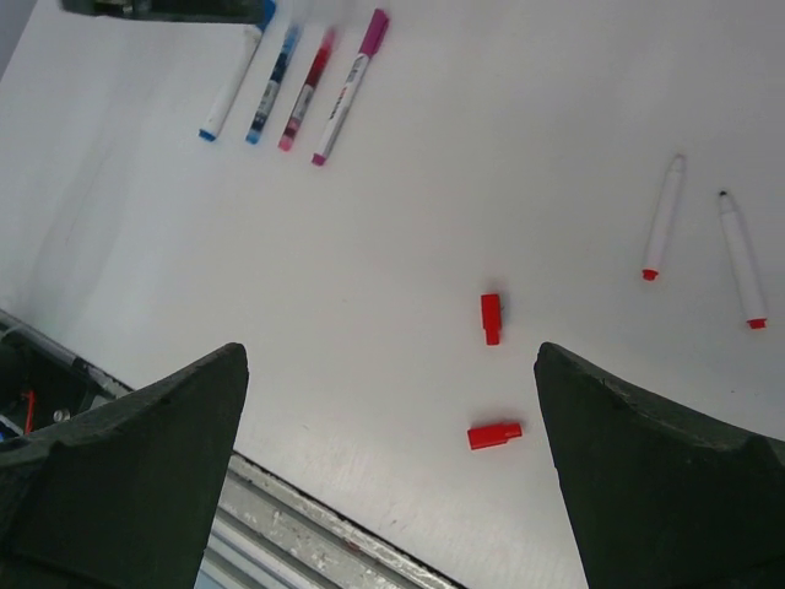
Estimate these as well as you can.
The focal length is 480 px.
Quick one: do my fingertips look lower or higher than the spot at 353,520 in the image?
The fingertips are higher in the image.
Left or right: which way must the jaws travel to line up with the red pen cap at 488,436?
Pretty sure it's right.
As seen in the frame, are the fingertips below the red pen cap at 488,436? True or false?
False.
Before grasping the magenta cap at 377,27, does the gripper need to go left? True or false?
True
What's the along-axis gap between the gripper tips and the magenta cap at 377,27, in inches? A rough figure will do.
13 in.
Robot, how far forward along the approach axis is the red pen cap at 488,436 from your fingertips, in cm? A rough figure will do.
4 cm ahead.
